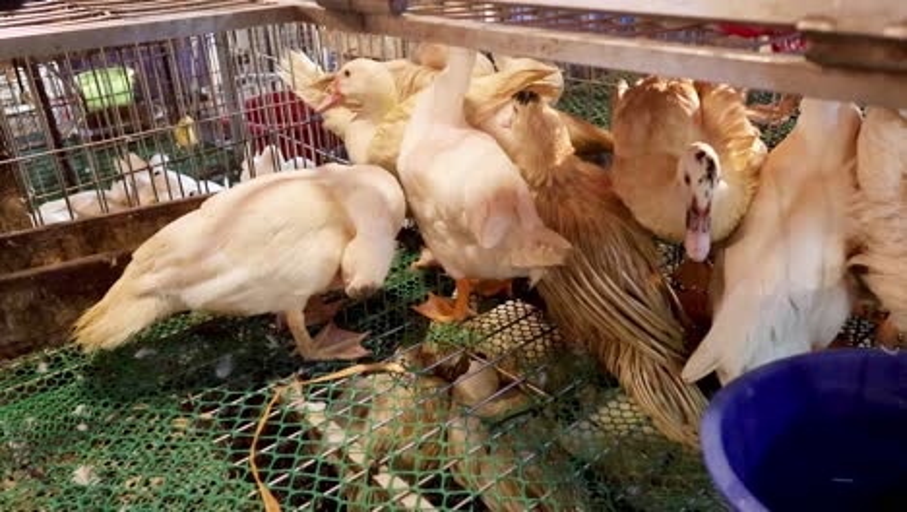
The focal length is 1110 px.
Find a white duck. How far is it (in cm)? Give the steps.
Location: (262, 255)
Endpoints: (76, 324), (402, 212)
Size in pixels = sqrt((402 - 76)^2 + (324 - 212)^2) = 345 px
Physical size ≈ 45.4 cm
Distance from the camera = focal length * physical size / size in pixels = 1110 * 45.4 / 345 = 146.1 cm
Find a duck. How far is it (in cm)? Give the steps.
Location: (605, 274)
Endpoints: (520, 96), (690, 445)
Size in pixels = sqrt((690 - 520)^2 + (445 - 96)^2) = 388 px
Physical size ≈ 50.6 cm
Distance from the camera = focal length * physical size / size in pixels = 1110 * 50.6 / 388 = 144.8 cm
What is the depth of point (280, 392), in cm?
146.0
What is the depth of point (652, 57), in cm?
99.3
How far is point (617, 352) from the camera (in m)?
1.43
